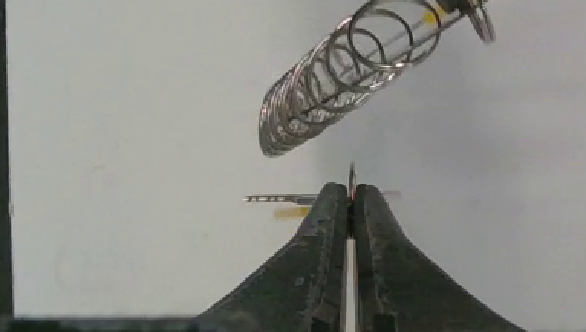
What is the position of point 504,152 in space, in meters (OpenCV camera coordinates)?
(0.137, -0.009, 0.414)

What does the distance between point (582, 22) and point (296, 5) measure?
216 mm

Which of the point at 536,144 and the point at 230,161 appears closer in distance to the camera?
the point at 230,161

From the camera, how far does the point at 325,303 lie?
8.6cm

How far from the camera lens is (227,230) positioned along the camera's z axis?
1.167ft

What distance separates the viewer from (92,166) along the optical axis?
1.115 feet

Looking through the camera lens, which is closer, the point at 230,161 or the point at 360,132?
the point at 230,161

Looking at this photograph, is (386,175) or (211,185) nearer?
(211,185)

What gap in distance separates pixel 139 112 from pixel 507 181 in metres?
0.229

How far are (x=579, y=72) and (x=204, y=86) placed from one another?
0.860 feet

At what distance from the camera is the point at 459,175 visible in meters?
0.403

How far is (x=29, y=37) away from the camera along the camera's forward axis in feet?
1.111

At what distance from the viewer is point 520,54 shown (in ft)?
1.408

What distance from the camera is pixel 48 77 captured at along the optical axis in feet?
1.112

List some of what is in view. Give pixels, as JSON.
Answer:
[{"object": "key", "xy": [293, 201]}, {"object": "keyring", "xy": [338, 72]}]

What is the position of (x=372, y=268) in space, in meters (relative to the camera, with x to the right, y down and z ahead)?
(0.012, 0.015, 0.097)

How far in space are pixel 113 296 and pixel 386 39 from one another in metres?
0.226

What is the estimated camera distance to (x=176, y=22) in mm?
361
